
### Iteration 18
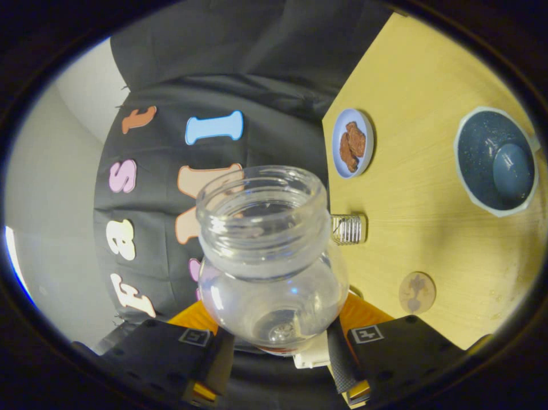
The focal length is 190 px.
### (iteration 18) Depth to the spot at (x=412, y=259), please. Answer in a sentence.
Along the camera's viewing axis, the spot at (x=412, y=259) is 22.0 cm out.

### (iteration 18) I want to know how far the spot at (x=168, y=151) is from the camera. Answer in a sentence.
The spot at (x=168, y=151) appears at a camera distance of 77.7 cm.


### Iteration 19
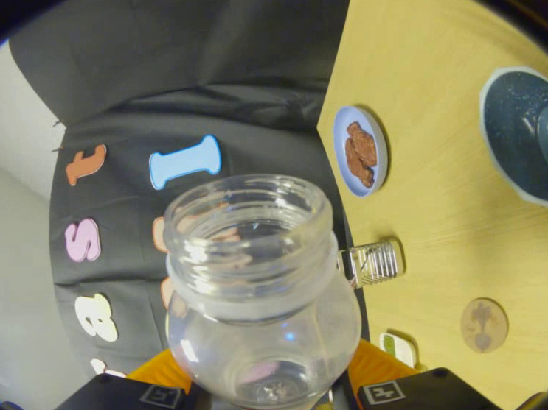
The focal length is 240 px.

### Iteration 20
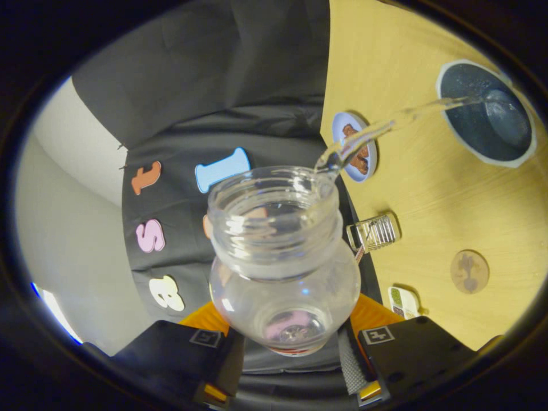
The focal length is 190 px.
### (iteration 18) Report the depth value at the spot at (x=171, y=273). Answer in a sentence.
Measured from the camera, the spot at (x=171, y=273) is 71.1 cm away.

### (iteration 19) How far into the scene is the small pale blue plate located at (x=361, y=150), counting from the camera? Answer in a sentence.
The range from the camera to the small pale blue plate located at (x=361, y=150) is 43.3 cm.


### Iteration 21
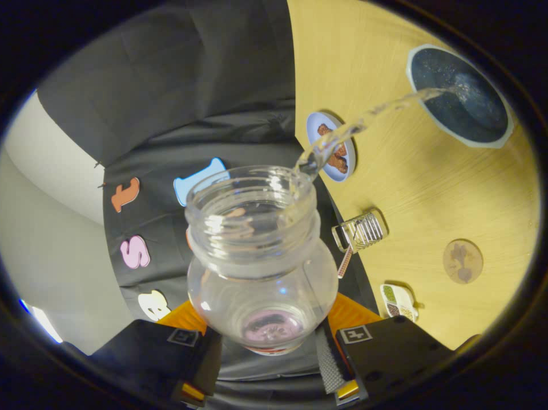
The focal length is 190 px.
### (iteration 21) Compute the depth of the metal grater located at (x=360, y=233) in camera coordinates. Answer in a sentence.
Along the camera's viewing axis, the metal grater located at (x=360, y=233) is 34.8 cm out.

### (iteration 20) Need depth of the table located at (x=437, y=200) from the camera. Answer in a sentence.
In camera coordinates, the table located at (x=437, y=200) has a depth of 20.1 cm.

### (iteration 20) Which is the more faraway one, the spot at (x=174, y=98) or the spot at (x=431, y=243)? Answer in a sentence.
Between the spot at (x=174, y=98) and the spot at (x=431, y=243), the object deeper in the scene is the spot at (x=174, y=98).

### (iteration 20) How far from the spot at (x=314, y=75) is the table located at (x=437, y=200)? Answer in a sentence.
Taking depth into account, the table located at (x=437, y=200) and the spot at (x=314, y=75) are 90.6 cm apart.

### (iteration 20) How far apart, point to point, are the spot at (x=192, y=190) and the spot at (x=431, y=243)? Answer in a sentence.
The spot at (x=192, y=190) and the spot at (x=431, y=243) are 95.9 cm apart.

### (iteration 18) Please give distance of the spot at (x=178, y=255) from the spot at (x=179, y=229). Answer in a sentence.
A straight line from the spot at (x=178, y=255) to the spot at (x=179, y=229) would be 13.5 cm long.

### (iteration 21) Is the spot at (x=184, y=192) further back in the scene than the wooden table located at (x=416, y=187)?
yes

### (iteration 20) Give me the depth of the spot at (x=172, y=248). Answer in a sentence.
Measured from the camera, the spot at (x=172, y=248) is 83.0 cm away.

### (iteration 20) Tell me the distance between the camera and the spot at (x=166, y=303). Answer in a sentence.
Seen from the camera, the spot at (x=166, y=303) lies at a depth of 77.5 cm.

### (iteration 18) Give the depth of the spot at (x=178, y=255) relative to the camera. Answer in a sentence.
In camera coordinates, the spot at (x=178, y=255) has a depth of 71.8 cm.

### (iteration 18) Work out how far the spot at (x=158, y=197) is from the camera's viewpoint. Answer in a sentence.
The spot at (x=158, y=197) has a depth from the camera of 74.8 cm.

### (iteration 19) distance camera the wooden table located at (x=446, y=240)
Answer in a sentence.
The camera is separated from the wooden table located at (x=446, y=240) by 25.2 cm.

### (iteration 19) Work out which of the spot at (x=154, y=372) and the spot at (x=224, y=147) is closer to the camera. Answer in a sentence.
Depth-wise, of the spot at (x=154, y=372) and the spot at (x=224, y=147), the nearer is the spot at (x=154, y=372).

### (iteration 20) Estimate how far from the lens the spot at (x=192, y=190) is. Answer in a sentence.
Measured from the camera, the spot at (x=192, y=190) is 88.9 cm away.

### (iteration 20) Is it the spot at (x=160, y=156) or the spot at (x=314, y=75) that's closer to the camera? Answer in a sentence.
In the comparison between the spot at (x=160, y=156) and the spot at (x=314, y=75), the closer to the camera is the spot at (x=314, y=75).

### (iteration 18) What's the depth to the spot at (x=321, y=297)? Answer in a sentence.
The camera is separated from the spot at (x=321, y=297) by 7.7 cm.

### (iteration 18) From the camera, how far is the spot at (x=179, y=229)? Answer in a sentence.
Measured from the camera, the spot at (x=179, y=229) is 72.7 cm away.

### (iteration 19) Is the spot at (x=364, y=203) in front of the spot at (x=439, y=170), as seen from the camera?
no

